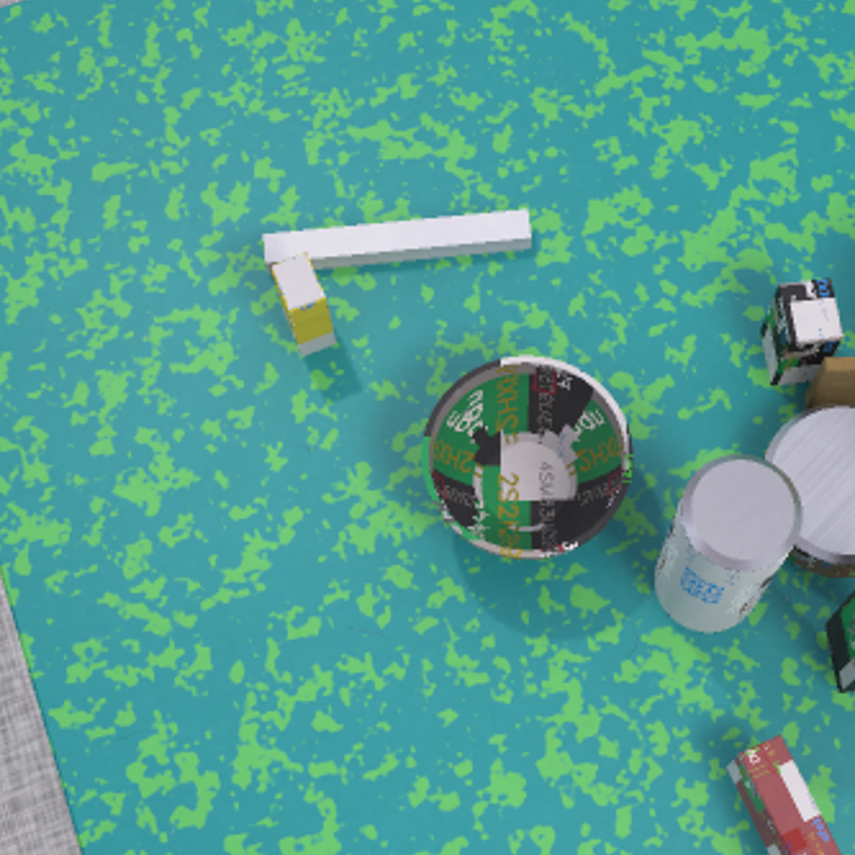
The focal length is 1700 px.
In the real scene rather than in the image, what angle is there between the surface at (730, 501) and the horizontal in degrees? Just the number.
0
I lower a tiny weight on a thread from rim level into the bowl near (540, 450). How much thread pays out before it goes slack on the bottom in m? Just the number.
0.049
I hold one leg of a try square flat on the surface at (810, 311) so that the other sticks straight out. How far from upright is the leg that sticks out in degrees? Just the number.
0
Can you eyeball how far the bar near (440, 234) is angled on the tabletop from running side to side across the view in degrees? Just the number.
5
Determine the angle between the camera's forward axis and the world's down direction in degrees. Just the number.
19
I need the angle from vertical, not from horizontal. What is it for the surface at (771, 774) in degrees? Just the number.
89
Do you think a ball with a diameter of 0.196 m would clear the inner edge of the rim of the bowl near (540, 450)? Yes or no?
no
